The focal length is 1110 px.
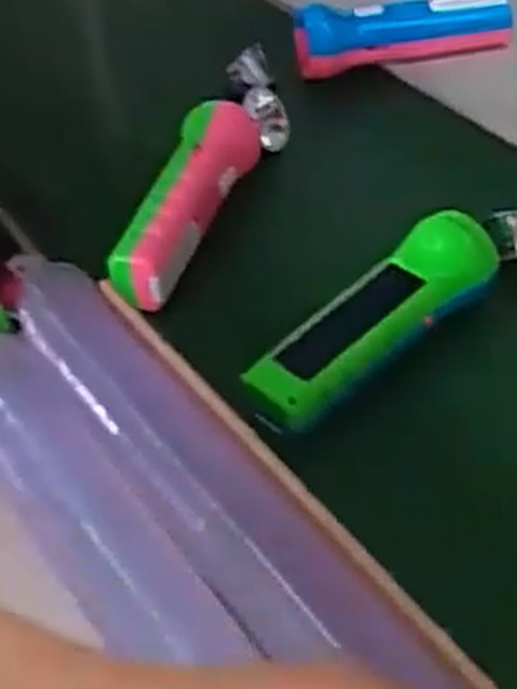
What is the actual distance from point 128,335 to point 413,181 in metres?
0.30

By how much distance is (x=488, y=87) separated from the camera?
82.1cm

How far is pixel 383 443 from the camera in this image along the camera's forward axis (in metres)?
0.74

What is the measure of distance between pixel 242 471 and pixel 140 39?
27.82 inches

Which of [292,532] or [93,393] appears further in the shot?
[93,393]

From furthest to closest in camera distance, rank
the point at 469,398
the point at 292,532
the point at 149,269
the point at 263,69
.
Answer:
the point at 263,69 → the point at 469,398 → the point at 149,269 → the point at 292,532

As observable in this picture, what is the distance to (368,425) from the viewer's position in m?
0.74

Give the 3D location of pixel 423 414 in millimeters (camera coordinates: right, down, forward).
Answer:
(108, 45, 726)

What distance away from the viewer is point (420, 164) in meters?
0.78

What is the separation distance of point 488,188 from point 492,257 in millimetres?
160

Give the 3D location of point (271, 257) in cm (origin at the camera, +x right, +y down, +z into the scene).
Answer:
(0.9, -6.4, 81.6)

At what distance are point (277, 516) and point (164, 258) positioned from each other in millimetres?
226

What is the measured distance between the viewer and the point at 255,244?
823mm

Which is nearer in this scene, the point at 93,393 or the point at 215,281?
the point at 93,393

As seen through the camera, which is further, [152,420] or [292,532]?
[152,420]

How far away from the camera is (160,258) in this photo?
654 millimetres

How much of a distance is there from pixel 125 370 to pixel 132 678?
28.4 cm

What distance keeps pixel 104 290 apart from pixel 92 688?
32.9cm

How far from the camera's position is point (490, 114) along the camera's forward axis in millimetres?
805

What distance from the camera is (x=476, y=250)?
23.48 inches

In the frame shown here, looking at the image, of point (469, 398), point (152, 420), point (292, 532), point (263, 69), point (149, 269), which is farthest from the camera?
point (263, 69)

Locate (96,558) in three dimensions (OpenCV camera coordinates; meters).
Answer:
(-0.072, 0.096, 0.498)

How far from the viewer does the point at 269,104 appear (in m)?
0.76
